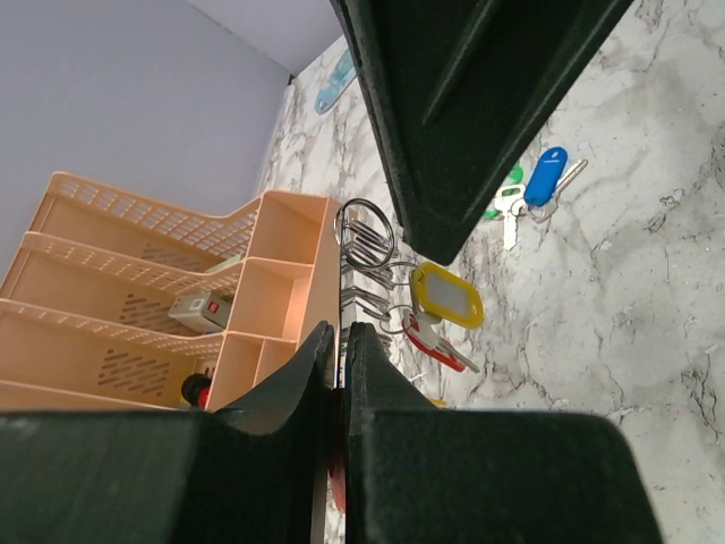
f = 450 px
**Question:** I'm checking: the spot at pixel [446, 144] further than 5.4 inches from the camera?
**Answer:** nope

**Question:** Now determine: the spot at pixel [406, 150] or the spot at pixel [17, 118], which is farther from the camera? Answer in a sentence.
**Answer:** Ranking the spot at pixel [406, 150] and the spot at pixel [17, 118] by depth, the farther comes out as the spot at pixel [17, 118].

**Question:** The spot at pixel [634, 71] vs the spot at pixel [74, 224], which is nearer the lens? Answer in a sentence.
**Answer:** The spot at pixel [634, 71] and the spot at pixel [74, 224] differ in depth, and the closer of them is the spot at pixel [634, 71].

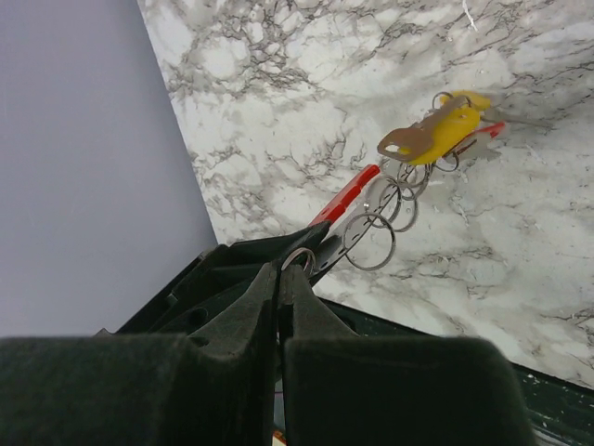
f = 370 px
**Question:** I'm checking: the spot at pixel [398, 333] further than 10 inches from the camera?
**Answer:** yep

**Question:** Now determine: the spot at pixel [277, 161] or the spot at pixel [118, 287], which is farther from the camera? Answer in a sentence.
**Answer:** Ranking the spot at pixel [277, 161] and the spot at pixel [118, 287] by depth, the farther comes out as the spot at pixel [118, 287].

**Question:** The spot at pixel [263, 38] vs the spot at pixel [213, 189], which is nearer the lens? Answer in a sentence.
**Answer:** The spot at pixel [263, 38] and the spot at pixel [213, 189] differ in depth, and the closer of them is the spot at pixel [263, 38].

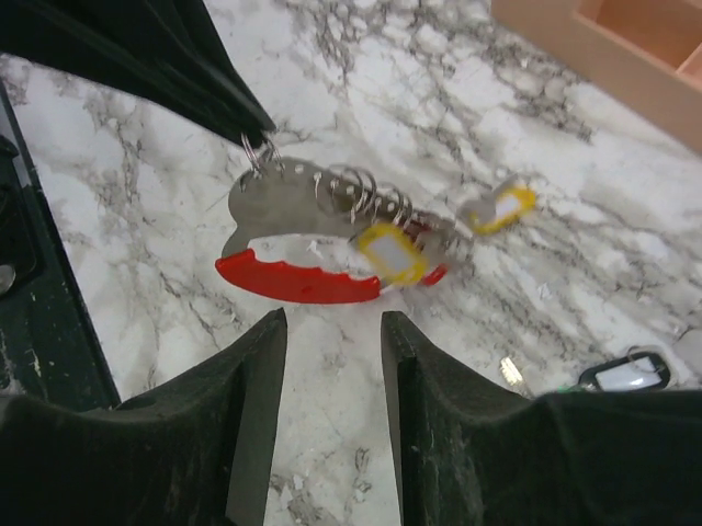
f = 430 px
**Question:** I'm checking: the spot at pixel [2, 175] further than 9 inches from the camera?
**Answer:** yep

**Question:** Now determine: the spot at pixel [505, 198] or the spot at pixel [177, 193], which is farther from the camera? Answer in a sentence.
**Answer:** Ranking the spot at pixel [505, 198] and the spot at pixel [177, 193] by depth, the farther comes out as the spot at pixel [177, 193].

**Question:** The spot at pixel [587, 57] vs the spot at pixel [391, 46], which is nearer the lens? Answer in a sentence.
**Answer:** The spot at pixel [587, 57] and the spot at pixel [391, 46] differ in depth, and the closer of them is the spot at pixel [587, 57].

